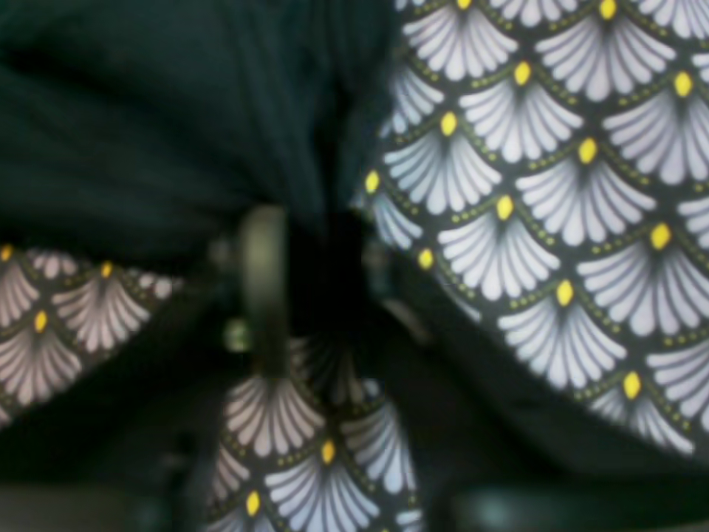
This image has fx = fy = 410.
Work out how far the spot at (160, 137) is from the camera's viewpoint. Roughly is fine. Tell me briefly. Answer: 114 millimetres.
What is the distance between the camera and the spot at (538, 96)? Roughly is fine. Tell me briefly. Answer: The depth is 121 millimetres.
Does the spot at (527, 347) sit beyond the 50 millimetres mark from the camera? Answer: Yes.
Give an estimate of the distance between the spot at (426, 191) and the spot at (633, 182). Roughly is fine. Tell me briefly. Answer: The distance is about 55 millimetres.
